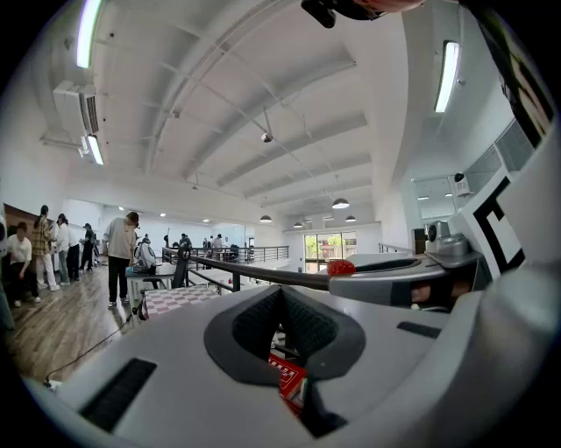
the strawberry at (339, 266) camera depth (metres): 0.13
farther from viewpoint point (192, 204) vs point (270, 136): point (192, 204)
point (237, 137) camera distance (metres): 2.88
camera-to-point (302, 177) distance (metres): 4.65
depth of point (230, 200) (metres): 5.70
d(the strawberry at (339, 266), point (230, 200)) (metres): 6.08
